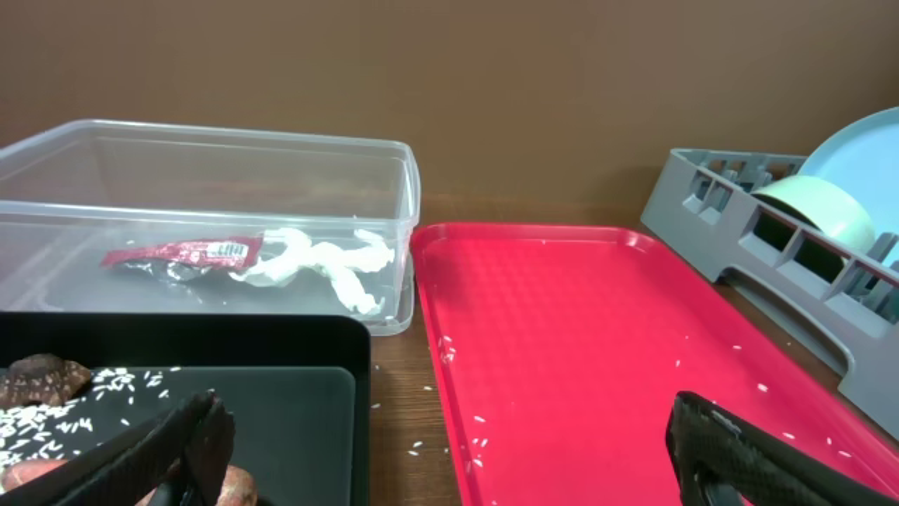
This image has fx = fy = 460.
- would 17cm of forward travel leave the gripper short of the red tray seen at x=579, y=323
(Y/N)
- Y
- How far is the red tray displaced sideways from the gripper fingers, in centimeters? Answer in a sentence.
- That's 11.5cm to the right.
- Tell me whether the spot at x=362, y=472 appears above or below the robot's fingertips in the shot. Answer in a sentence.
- In the shot, the spot at x=362, y=472 is below the robot's fingertips.
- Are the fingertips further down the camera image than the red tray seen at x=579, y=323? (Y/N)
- Y.
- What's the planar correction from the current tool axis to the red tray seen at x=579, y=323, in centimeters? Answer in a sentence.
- Move the gripper 11.5cm to the right and 16.2cm down.
